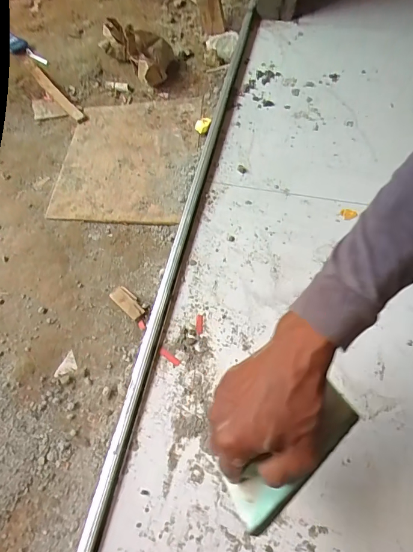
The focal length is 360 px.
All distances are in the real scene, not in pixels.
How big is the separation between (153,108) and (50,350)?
0.644m

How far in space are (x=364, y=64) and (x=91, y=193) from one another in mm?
733

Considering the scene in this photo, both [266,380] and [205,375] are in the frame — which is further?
[205,375]

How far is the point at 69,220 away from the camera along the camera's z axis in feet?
2.493

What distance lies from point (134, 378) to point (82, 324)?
0.611 feet

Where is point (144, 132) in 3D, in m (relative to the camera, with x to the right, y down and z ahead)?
(-0.149, -0.345, 0.881)

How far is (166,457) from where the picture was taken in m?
0.479

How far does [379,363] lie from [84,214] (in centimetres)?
61.3

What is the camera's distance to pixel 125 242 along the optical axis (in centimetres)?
72.9

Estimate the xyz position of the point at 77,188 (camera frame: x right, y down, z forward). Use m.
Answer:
(-0.282, -0.192, 0.800)

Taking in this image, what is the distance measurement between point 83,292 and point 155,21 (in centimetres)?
92.1

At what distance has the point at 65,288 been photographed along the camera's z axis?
685 mm

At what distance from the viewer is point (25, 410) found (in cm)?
57.9

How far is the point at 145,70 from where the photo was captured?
92.9cm

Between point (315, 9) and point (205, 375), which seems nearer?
point (205, 375)

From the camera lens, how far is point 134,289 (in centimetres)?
68.5

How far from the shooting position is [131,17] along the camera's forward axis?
1111 millimetres

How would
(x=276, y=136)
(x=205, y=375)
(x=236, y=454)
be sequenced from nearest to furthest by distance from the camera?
(x=236, y=454), (x=205, y=375), (x=276, y=136)

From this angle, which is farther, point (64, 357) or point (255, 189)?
point (255, 189)

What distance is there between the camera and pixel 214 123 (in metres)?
0.786

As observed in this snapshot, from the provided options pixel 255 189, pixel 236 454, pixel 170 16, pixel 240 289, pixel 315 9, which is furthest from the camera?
pixel 170 16

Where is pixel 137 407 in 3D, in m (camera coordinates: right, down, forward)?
(-0.095, 0.182, 0.504)

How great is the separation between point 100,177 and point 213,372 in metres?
0.521
